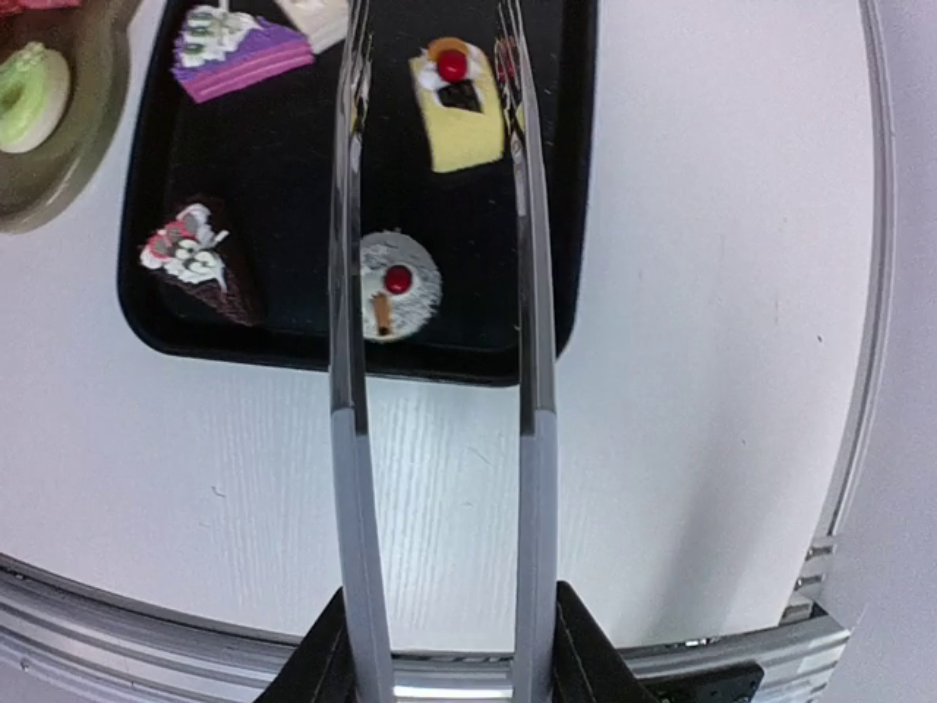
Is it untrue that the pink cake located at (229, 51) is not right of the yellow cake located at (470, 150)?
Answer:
no
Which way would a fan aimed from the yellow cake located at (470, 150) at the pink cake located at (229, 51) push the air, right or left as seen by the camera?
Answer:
left
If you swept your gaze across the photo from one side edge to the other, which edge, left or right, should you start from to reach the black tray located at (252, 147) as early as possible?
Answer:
left
